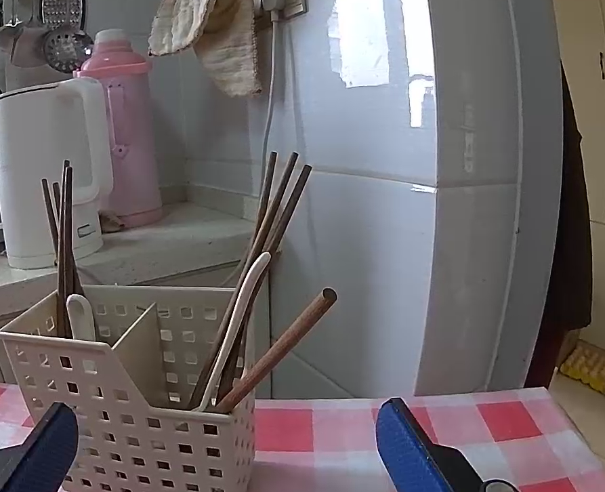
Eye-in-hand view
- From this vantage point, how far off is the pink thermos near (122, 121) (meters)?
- approximately 0.63 m
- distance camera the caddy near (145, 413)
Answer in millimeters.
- approximately 204 mm
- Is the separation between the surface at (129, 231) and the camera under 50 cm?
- no
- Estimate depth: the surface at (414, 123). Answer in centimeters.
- approximately 41 cm
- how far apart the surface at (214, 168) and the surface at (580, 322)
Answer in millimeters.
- approximately 726 mm
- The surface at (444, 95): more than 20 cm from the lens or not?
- yes
